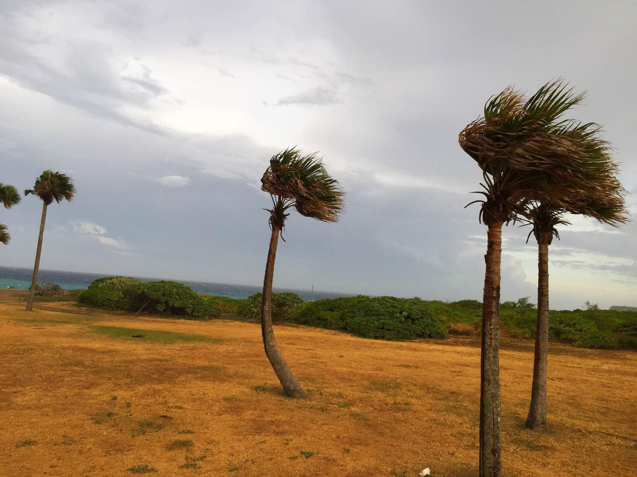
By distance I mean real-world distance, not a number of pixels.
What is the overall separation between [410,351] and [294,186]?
38.4 ft

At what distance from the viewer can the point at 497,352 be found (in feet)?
17.0

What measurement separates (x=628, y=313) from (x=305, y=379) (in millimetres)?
28555

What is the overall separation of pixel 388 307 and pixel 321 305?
6015mm

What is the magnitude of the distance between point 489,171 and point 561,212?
3173 mm

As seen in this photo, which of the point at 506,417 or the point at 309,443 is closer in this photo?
the point at 309,443

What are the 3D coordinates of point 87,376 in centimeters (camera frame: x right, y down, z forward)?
(-565, 338, 969)

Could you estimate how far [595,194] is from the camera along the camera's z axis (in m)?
5.40

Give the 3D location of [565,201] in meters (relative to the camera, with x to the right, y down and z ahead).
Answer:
(4.32, -0.65, 6.95)

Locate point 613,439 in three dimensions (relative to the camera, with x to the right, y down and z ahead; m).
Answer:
(5.60, 3.83, 7.53)

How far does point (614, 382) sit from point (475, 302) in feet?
99.2

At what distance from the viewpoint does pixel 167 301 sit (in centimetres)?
2788

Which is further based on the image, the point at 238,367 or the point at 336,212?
the point at 238,367

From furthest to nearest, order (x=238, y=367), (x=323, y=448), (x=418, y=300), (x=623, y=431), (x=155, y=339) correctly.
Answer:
(x=418, y=300), (x=155, y=339), (x=238, y=367), (x=623, y=431), (x=323, y=448)

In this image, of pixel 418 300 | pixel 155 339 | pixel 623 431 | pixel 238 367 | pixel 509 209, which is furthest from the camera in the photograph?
pixel 418 300

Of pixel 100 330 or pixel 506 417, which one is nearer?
pixel 506 417

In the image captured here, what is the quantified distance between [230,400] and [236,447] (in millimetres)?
2490

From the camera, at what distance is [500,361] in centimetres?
1633

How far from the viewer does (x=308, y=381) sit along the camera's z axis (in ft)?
35.7

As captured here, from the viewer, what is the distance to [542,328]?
785 centimetres

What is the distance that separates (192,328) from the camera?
21.0 meters

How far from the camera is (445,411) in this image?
891cm

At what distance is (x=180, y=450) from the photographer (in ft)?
19.7
